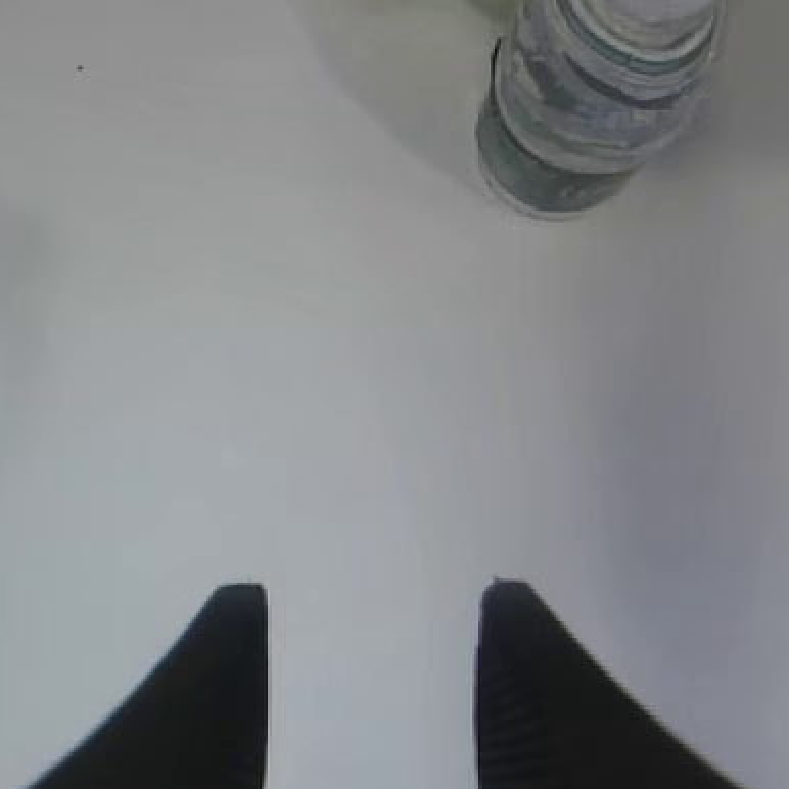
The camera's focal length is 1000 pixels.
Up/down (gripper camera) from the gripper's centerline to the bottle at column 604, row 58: up
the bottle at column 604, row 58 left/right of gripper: right
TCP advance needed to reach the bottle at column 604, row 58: 0.165 m
